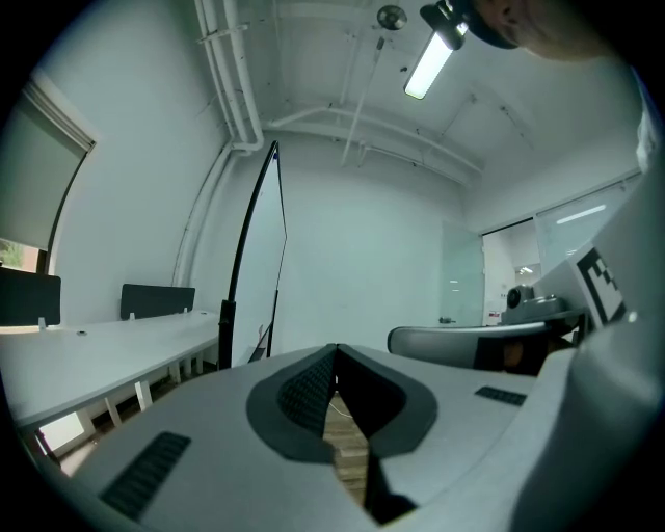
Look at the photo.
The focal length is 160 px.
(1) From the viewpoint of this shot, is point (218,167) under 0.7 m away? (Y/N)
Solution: N
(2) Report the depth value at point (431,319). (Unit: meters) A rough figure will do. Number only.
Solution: 1.8
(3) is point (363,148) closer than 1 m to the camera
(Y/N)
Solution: N
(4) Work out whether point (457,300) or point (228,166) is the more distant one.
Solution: point (457,300)
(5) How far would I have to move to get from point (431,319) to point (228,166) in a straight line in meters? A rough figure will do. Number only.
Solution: 3.2
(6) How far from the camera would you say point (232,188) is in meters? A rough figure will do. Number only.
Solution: 1.6
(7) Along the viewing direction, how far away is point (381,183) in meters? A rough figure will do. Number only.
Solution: 1.9
